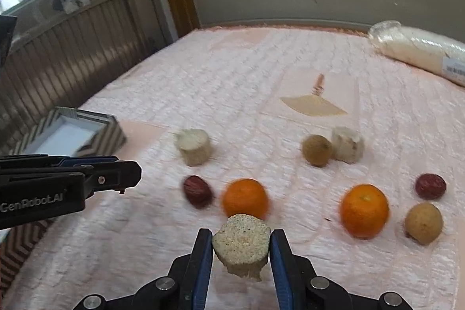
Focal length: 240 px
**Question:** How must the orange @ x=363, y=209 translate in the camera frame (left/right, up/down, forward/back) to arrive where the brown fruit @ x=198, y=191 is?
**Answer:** left: 0.103 metres, then up: 0.008 metres, then forward: 0.048 metres

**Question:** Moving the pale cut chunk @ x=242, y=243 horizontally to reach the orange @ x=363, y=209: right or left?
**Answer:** right

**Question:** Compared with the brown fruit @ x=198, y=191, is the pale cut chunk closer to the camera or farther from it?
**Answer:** closer

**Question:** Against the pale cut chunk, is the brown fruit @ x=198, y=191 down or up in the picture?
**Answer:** up

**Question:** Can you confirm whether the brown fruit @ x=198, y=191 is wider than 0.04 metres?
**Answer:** no

